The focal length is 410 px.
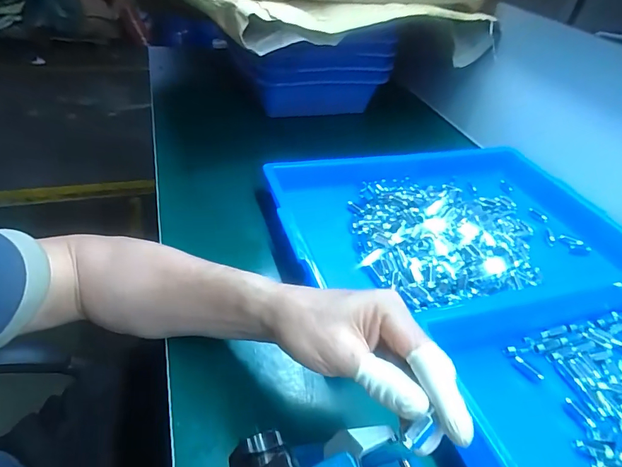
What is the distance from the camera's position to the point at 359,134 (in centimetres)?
82.2

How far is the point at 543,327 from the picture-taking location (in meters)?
0.422

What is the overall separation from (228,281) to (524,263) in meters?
0.365

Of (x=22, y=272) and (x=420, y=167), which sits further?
(x=420, y=167)

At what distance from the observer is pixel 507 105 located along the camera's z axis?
71.5 cm

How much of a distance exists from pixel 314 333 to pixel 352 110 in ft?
2.046

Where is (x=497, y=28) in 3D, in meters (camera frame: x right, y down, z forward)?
(0.299, -0.328, 0.659)

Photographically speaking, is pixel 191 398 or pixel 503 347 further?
pixel 503 347

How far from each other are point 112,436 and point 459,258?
0.467m

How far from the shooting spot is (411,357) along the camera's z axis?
9.67 inches

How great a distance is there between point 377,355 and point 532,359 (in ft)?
0.730

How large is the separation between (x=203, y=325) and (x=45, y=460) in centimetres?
31.3

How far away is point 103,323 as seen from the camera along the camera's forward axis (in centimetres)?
36.5

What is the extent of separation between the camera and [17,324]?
0.302 m

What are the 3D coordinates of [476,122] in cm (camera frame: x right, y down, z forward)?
(31.2, -21.0, 77.5)

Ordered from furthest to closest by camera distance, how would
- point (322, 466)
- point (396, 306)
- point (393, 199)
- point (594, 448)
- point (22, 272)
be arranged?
1. point (393, 199)
2. point (594, 448)
3. point (22, 272)
4. point (396, 306)
5. point (322, 466)

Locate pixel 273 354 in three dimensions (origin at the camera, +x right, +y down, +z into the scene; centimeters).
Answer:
(-3.5, 11.1, 37.3)

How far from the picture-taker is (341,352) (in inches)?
9.94

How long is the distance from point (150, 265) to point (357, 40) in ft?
1.679

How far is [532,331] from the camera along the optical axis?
41.6 cm

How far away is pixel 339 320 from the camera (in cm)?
26.5

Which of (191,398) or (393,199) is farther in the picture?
(393,199)

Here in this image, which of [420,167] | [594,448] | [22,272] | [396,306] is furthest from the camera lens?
[420,167]
